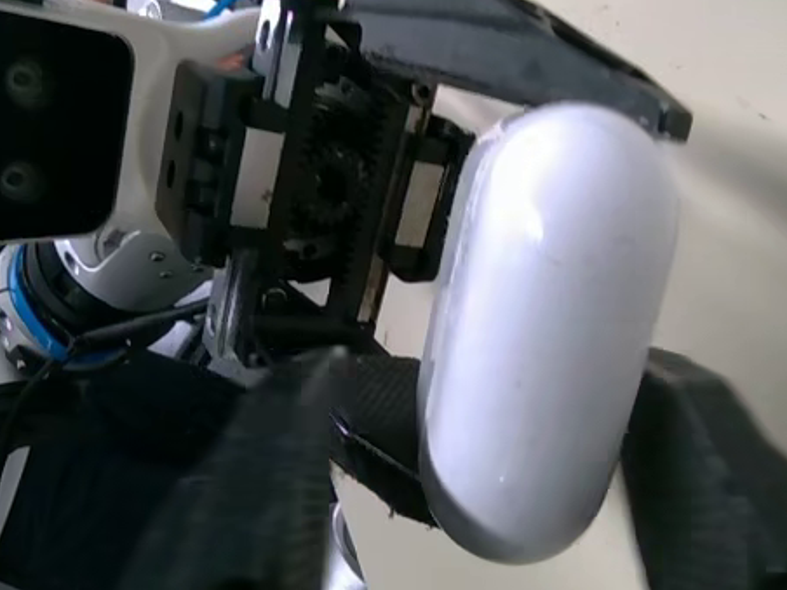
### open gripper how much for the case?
0.9 inches

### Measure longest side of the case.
2.0 inches

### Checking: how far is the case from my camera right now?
2.7 inches

